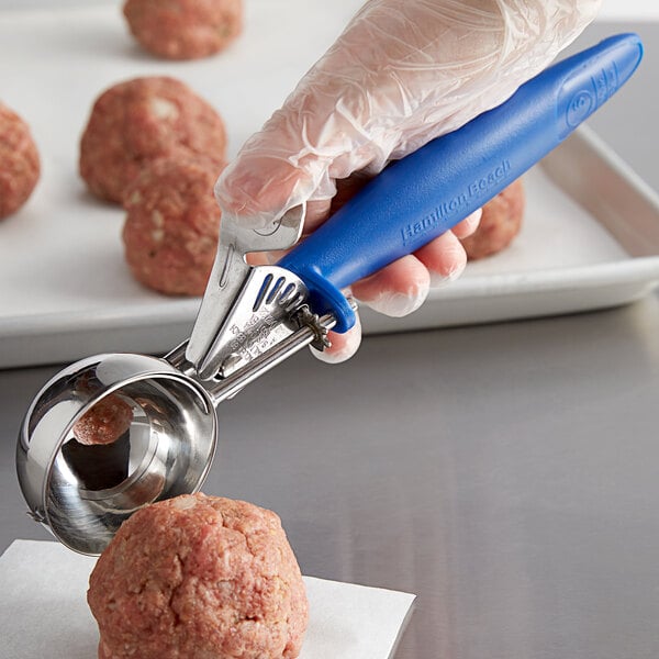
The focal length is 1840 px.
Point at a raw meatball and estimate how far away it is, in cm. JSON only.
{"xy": [145, 132], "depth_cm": 70.0}
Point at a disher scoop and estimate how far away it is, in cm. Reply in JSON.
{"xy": [280, 306], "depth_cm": 48.1}
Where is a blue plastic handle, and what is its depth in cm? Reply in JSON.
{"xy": [456, 176], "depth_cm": 51.6}
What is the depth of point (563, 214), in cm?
70.4
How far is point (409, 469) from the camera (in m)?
0.562
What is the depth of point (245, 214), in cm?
49.2
